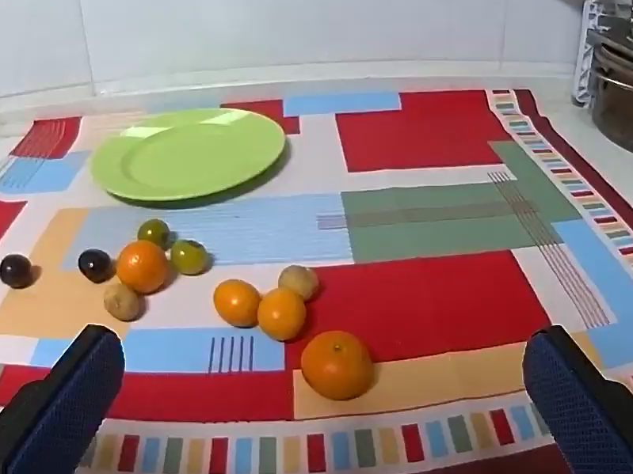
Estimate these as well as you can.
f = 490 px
right or left: where does the round lime-green plate at (x=181, y=155) have to go to get to the orange at (x=336, y=362)? right
If the orange at (x=336, y=362) stays put, which way does the green fruit at (x=190, y=259) go to reach it, right or left? right
Does the orange at (x=336, y=362) span less than 0.092 meters in width? Answer yes or no. Yes
vertically in the picture, does the green fruit at (x=190, y=259) go down or up to reach the round lime-green plate at (x=181, y=155)? up
Does moving the round lime-green plate at (x=181, y=155) to where the orange at (x=336, y=362) is mean moving it farther from the camera or closer to the camera? closer
